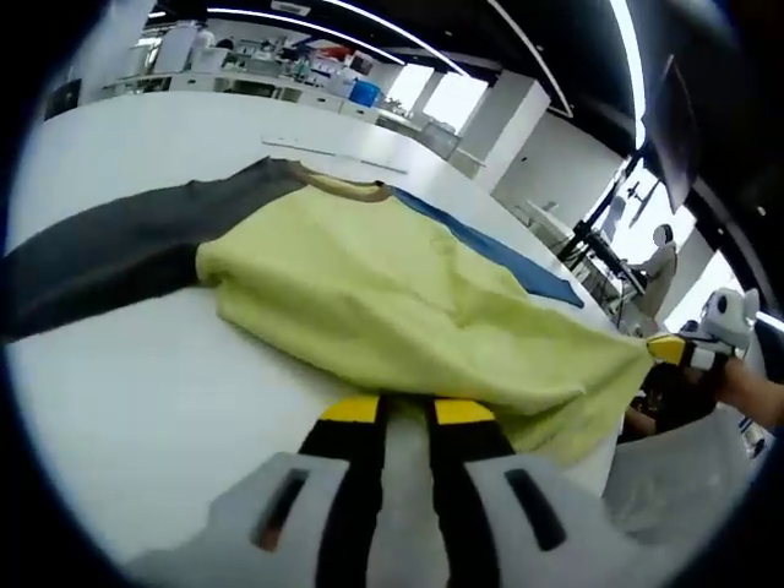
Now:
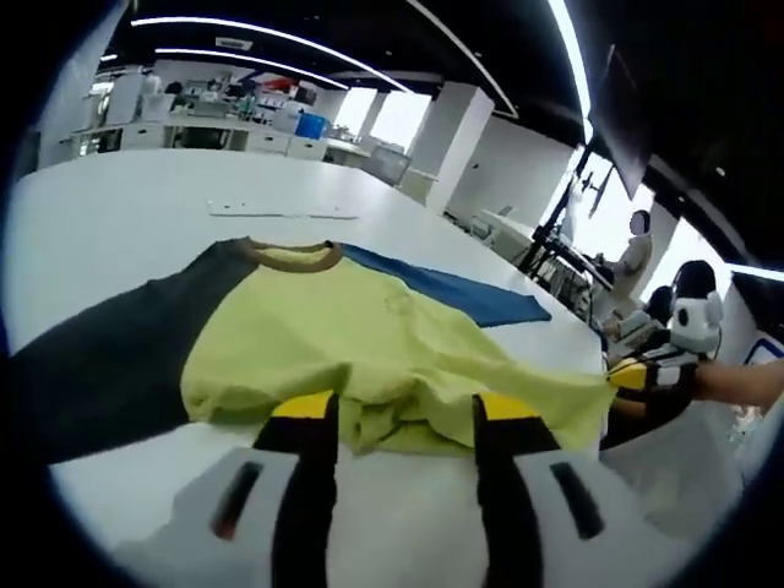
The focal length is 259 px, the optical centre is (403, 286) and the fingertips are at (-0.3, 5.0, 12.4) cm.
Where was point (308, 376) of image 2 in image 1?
[341, 282]
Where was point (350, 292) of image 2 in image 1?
[396, 225]
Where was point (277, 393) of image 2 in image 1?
[304, 288]
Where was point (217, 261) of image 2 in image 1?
[265, 174]
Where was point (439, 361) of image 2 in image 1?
[478, 300]
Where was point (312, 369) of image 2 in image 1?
[347, 278]
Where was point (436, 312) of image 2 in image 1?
[479, 262]
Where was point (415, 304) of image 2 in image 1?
[460, 249]
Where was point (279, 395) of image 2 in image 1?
[307, 289]
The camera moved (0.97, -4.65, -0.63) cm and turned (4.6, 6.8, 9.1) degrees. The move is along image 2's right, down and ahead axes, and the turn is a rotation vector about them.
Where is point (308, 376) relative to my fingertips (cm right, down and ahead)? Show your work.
Match in image 1: (341, 282)
Lens distortion: too large to triangulate
Depth ≈ 15.2 cm
Right of the camera ≈ -6.2 cm
Down from the camera ≈ 5.9 cm
Offset = (right, down, depth) - fingertips = (-6.2, 5.9, 15.2) - (-0.3, 5.0, 12.4) = (-5.9, 0.9, 2.8) cm
Would the fingertips close on that exact spot? no
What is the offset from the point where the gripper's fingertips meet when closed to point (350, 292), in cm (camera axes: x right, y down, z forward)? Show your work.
Match in image 1: (396, 225)
Lens distortion: small
With the camera's turn undone = (396, 225) rotated by (-4.6, -6.8, -9.1) degrees = (358, 250)
Parallax in y = 250 - 292 = -42 px
Pixels from centre = 250 - 286 = -36 px
Depth = (focal length × move down - pixels from centre × move ahead) / parallax = (259 × (-4.65) - (-36) × (-0.63)) / (-42) = (-1204.35 - 22.68) / (-42) = -1227.03 / (-42) = 29.2 cm
Right of the camera = (x - centre x) × depth / focal length = (350 - 403) × 29.2 / 259 = -6.0 cm
Down from the camera = (y - centre y) × depth / focal length = (292 - 286) × 29.2 / 259 = 0.7 cm
Offset = (right, down, depth) - fingertips = (-6.0, 0.7, 29.2) - (-0.3, 5.0, 12.4) = (-5.7, -4.3, 16.8) cm
Would the fingertips close on that exact spot? no
